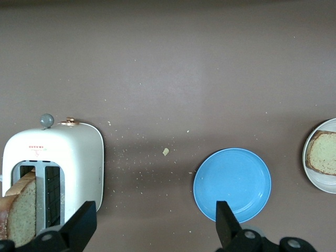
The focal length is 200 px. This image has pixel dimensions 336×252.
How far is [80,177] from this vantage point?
36.1 centimetres

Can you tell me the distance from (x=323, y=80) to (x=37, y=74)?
2.327ft

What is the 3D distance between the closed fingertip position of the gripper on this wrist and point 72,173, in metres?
0.241

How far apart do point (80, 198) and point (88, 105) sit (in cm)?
22.6

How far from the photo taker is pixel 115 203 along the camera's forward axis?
52.1 cm

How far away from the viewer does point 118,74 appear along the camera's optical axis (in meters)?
0.490

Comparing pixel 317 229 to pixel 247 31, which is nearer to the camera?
pixel 247 31

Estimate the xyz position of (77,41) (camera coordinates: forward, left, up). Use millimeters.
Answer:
(478, 220, 205)

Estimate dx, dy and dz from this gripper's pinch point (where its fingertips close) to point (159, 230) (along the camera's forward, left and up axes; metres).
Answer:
(0.369, 0.016, -0.206)

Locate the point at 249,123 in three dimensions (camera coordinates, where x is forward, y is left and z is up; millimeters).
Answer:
(517, -204, 12)

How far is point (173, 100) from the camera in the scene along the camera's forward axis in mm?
503

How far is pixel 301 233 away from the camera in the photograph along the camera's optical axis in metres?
0.553

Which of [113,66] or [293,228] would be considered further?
[293,228]

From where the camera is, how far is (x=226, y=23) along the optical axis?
49.0 centimetres

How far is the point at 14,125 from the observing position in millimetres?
490

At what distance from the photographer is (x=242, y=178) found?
0.523 meters

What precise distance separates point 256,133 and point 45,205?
0.487 m

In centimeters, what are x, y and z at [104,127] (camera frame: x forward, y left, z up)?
(50.0, 16.0, 0.2)

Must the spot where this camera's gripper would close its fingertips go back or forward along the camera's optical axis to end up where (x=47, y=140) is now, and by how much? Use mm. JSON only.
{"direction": "forward", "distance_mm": 175}

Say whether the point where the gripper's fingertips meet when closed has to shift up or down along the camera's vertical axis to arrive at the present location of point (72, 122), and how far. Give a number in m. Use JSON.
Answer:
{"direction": "up", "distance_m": 0.075}

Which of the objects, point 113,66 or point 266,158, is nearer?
point 113,66

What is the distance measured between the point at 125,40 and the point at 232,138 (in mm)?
356

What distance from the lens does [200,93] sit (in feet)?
1.653

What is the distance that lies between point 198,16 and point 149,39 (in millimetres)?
131

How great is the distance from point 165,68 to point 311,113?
39.1cm
